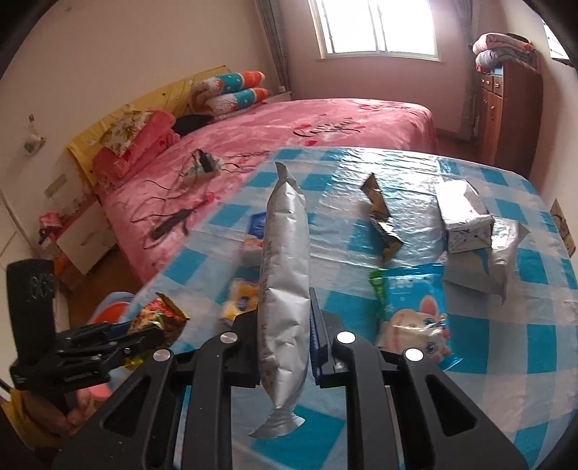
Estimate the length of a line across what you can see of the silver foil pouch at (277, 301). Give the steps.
Actual span ~ 2.0 cm
Edge pixels: (258, 300), (310, 303)
Span in the image = sqrt((310 - 258)**2 + (303 - 300)**2) = 52 px
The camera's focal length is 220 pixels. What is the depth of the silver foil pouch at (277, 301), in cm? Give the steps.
Distance from the camera = focal length * actual span / span in the image = 220 * 2.0 / 52 = 8.5 cm
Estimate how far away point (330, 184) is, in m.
0.356
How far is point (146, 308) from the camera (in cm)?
18.1
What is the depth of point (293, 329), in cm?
7.4
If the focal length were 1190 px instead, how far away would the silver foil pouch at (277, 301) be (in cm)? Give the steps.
Distance from the camera = focal length * actual span / span in the image = 1190 * 2.0 / 52 = 45.8 cm
